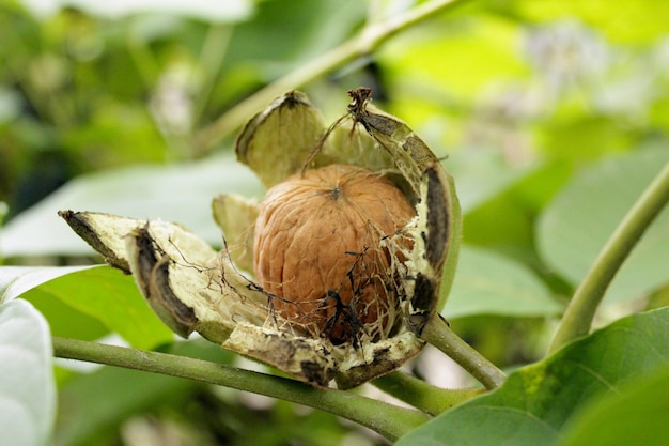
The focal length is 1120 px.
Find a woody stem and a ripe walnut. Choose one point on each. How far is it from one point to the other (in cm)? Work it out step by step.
Woody stem: pixel (462, 353), depth ≈ 22.8 cm
Ripe walnut: pixel (332, 252), depth ≈ 24.4 cm
Offset in the image plane ≈ 3.3 cm
Depth offset = 24.4 - 22.8 = 1.6 cm
Distance = √(offset in the image plane² + depth offset²) = √(3.3² + 1.6²) = 3.7 cm
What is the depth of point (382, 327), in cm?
24.5
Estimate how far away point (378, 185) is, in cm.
25.8
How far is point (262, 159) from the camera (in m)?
0.276
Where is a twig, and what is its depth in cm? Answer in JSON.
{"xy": [251, 382], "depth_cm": 22.6}
